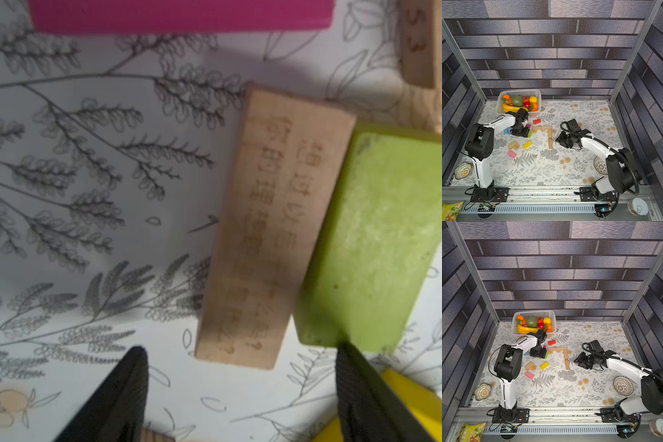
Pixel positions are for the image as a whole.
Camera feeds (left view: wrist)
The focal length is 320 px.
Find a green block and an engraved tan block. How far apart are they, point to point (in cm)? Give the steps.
Green block: at (382, 235), depth: about 8.1 cm
Engraved tan block: at (271, 229), depth: about 8.1 cm
Difference in the image plane: about 2.9 cm
Depth difference = 8.1 - 8.1 = 0.0 cm
Total distance = sqrt(difference in the image plane^2 + depth difference^2) = sqrt(2.9^2 + 0.0^2) = 2.9 cm
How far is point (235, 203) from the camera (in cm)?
7.8
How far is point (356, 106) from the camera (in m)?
0.084
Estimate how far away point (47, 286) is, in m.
0.101
